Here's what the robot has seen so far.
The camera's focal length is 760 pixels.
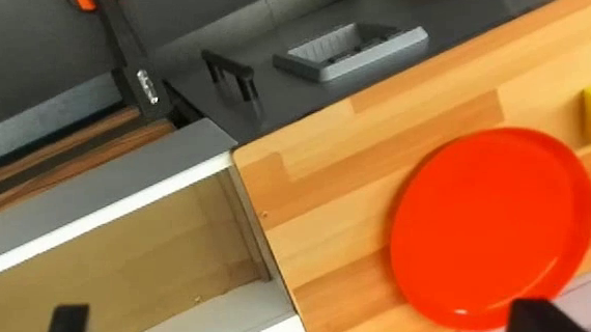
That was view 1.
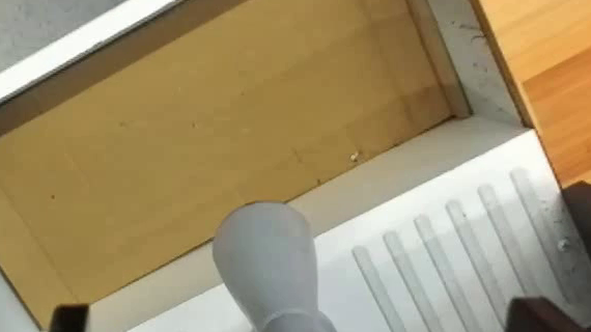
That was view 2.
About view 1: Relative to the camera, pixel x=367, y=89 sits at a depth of 64.5 cm.
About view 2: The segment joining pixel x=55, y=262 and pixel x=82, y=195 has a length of 5.3 cm.
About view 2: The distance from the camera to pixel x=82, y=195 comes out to 50.8 cm.
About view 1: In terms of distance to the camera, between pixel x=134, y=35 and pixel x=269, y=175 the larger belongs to pixel x=269, y=175.
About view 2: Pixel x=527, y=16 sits 41.9 cm from the camera.
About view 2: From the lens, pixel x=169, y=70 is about 49.7 cm away.
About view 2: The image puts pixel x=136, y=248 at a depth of 52.1 cm.
